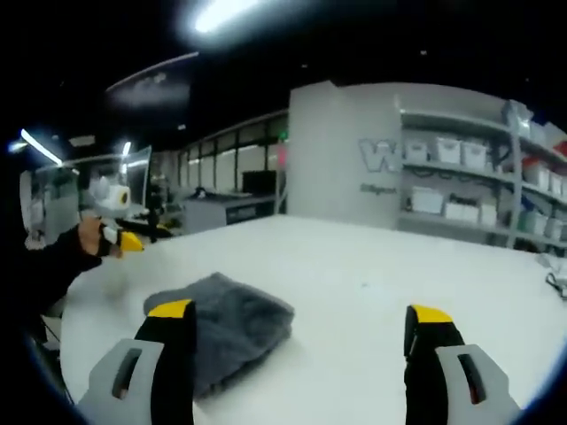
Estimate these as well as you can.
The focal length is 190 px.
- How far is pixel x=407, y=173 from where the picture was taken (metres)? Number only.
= 2.116
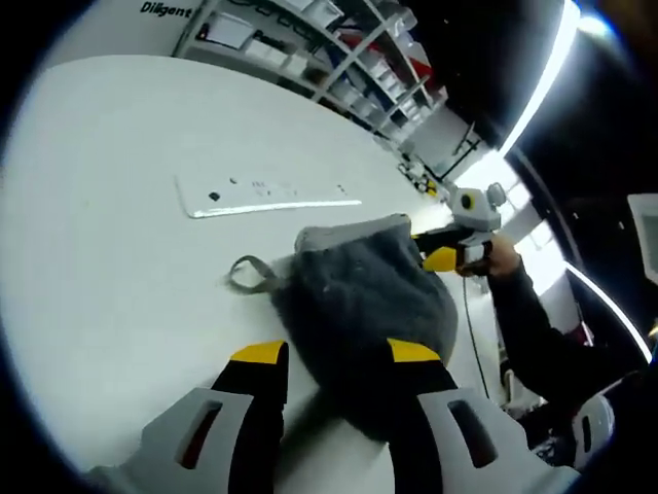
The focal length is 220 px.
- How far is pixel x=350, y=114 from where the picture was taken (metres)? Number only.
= 3.160
